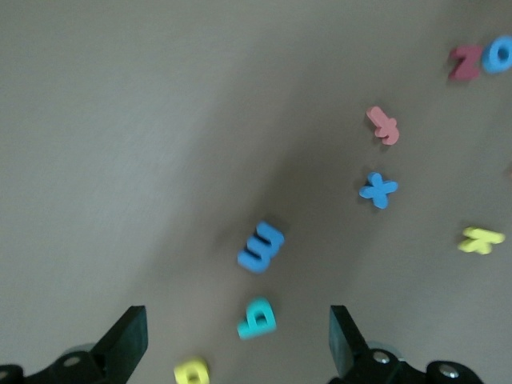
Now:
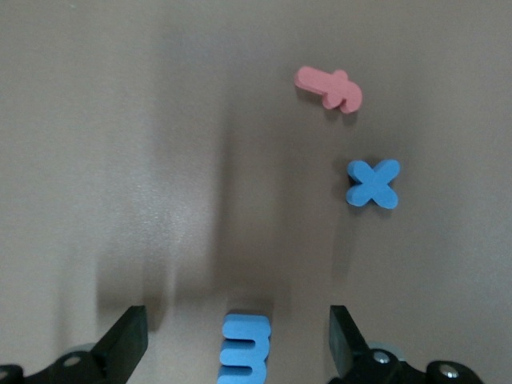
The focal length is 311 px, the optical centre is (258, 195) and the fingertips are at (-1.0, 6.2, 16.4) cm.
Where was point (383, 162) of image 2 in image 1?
[390, 181]
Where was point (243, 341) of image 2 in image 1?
[264, 240]
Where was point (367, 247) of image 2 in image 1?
[356, 223]
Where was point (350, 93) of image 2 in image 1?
[392, 133]
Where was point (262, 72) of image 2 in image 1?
[352, 96]
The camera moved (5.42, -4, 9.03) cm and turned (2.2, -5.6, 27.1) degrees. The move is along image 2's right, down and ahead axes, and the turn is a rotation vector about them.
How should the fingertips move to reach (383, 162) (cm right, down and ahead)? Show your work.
Same point in image 1: (390, 181)
Lens distortion: small
Corrected for the turn = (390, 181) rotated by (-2.2, 5.6, -27.1) degrees = (406, 124)
Disparity in y = 124 - 162 = -38 px
Pixels from centre = 124 - 195 = -71 px
Depth = (focal length * move down - pixels from centre * move ahead) / disparity = (311 * (-4) - (-71) * 9.03) / (-38) = (-1244 - (-641.13)) / (-38) = -602.87 / (-38) = 15.9 cm
Right of the camera = (x - centre x) * depth / focal length = (383 - 258) * 15.9 / 311 = 6.4 cm
Down from the camera = (y - centre y) * depth / focal length = (162 - 195) * 15.9 / 311 = -1.7 cm
From the fingertips = (right, down, depth) - fingertips = (6.4, -1.7, 15.9) - (-1.0, 6.2, 16.4) = (7.4, -7.9, -0.5) cm
Between the fingers? no
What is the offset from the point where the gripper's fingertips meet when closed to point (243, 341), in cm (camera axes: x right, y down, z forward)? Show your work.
Same point in image 1: (264, 240)
Lens distortion: small
Corrected for the turn = (264, 240) rotated by (-2.2, 5.6, -27.1) degrees = (317, 237)
Disparity in y = 237 - 341 = -104 px
Pixels from centre = 237 - 195 = 42 px
Depth = (focal length * move down - pixels from centre * move ahead) / disparity = (311 * (-4) - 42 * 9.03) / (-104) = (-1244 - 379.26) / (-104) = -1623.26 / (-104) = 15.6 cm
Right of the camera = (x - centre x) * depth / focal length = (243 - 258) * 15.6 / 311 = -0.8 cm
Down from the camera = (y - centre y) * depth / focal length = (341 - 195) * 15.6 / 311 = 7.3 cm
From the fingertips = (right, down, depth) - fingertips = (-0.8, 7.3, 15.6) - (-1.0, 6.2, 16.4) = (0.2, 1.1, -0.8) cm
Between the fingers? maybe
